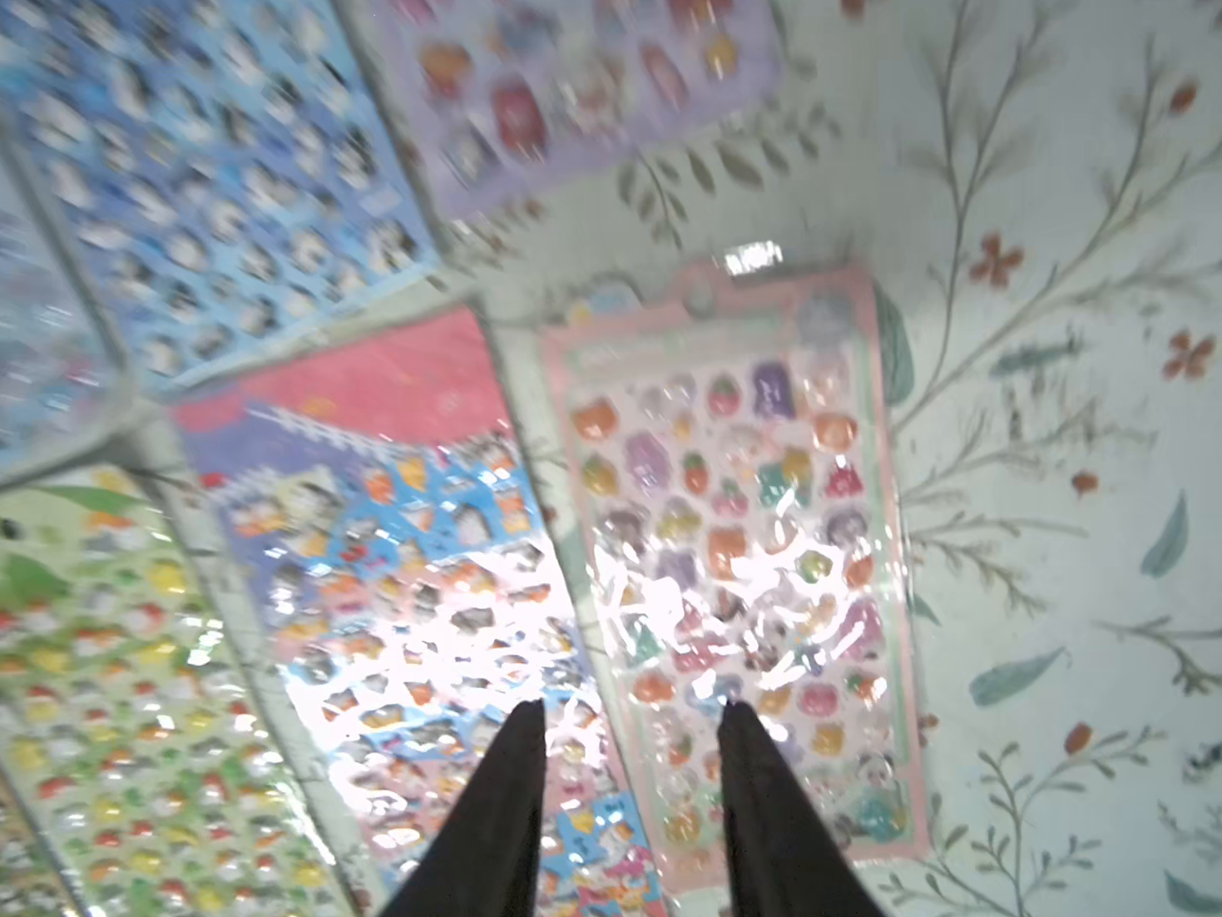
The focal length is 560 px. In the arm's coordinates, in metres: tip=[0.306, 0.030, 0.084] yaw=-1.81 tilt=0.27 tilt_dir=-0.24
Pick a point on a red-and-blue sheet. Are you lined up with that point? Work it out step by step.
Red-and-blue sheet: at (402, 532)
Going straight down, the gripper lands at: (643, 541)
Gap right in the picture ≈ -0.075 m
Gap up in the picture ≈ 0.001 m
Picture right, in the arm's axes = (cos(yaw), sin(yaw)) = (cos(-1.81), sin(-1.81)) = (-0.237, -0.972)
Picture up, in the arm's axes = (-sin(yaw), cos(yaw)) = (0.972, -0.237)
Move = gap right · picture right + gap up · picture up = -0.075 · (-0.237, -0.972) + 0.001 · (0.972, -0.237) = (0.019, 0.073) m
Goal = tip + move = (0.306, 0.030) + (0.019, 0.073) = (0.325, 0.103) m
Length of the move = √(0.019² + 0.073²) = 0.075 m
Lined up (within 0.02 m)? 0.075 ≥ 0.02, so no
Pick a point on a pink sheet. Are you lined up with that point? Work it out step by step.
Pink sheet: at (739, 548)
Going straight down, the gripper lands at: (643, 541)
Gap right in the picture ≈ 0.029 m
Gap up in the picture ≈ -0.002 m
Picture right, in the arm's axes = (cos(yaw), sin(yaw)) = (cos(-1.81), sin(-1.81)) = (-0.237, -0.972)
Picture up, in the arm's axes = (-sin(yaw), cos(yaw)) = (0.972, -0.237)
Move = gap right · picture right + gap up · picture up = 0.029 · (-0.237, -0.972) + (-0.002) · (0.972, -0.237) = (-0.009, -0.028) m
Goal = tip + move = (0.306, 0.030) + (-0.009, -0.028) = (0.297, 0.002) m
Length of the move = √((-0.009)² + (-0.028)²) = 0.029 m
Lined up (within 0.02 m)? 0.029 ≥ 0.02, so no
